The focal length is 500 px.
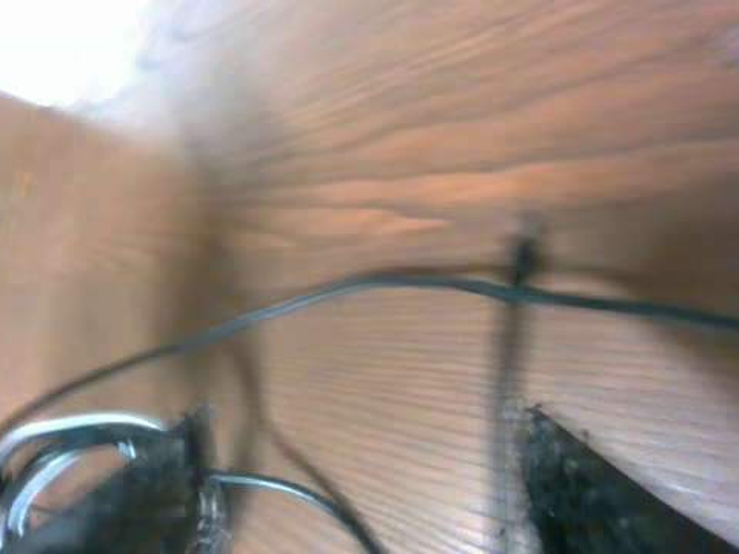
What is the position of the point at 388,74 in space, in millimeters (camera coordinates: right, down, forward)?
(10, -104, 257)

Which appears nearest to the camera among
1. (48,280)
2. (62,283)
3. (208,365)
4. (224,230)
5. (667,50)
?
(667,50)

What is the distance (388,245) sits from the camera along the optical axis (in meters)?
0.233

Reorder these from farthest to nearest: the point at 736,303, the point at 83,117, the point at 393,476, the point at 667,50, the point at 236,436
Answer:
the point at 83,117 → the point at 236,436 → the point at 393,476 → the point at 667,50 → the point at 736,303

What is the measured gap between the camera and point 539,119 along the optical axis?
192mm

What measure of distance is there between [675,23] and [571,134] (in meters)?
0.045

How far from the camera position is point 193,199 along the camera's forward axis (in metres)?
0.389

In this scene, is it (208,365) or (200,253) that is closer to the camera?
(208,365)

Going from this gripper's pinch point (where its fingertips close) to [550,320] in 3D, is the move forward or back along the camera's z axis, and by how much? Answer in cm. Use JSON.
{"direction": "forward", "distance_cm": 7.9}

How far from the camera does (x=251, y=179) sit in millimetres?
332

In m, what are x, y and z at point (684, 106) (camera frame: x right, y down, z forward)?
(0.098, -0.053, 0.158)

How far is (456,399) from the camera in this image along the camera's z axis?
192 mm

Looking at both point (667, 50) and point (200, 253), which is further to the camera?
point (200, 253)

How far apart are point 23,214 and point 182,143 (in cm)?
61.0

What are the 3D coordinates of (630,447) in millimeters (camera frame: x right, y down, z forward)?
(77, 50, 149)

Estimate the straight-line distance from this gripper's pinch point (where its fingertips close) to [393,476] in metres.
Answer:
0.121

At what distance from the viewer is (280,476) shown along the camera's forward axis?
0.827ft

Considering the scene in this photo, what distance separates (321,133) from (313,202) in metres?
0.042

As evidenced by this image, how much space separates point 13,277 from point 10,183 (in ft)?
0.668

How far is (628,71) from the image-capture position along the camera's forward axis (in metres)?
0.172

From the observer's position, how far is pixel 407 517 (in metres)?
0.197

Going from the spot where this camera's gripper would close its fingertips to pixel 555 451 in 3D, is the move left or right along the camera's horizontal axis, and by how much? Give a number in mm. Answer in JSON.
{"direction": "right", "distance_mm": 34}

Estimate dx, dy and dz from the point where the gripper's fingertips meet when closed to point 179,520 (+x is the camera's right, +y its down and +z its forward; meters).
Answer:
(-0.029, 0.007, -0.011)

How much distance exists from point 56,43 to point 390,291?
848mm

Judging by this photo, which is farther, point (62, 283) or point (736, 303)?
point (62, 283)

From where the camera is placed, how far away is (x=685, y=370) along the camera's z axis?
144 millimetres

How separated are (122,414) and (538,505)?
0.393m
